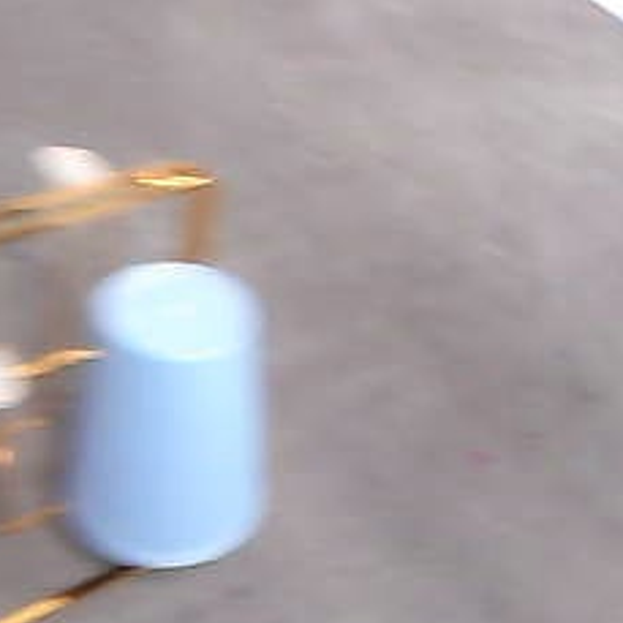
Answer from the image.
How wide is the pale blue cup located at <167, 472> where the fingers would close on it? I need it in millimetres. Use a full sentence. A grasp on the pale blue cup located at <167, 472> requires a jaw opening of about 76 mm.
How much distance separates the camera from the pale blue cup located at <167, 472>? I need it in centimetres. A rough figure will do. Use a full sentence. In camera coordinates, the pale blue cup located at <167, 472> has a depth of 50 cm.
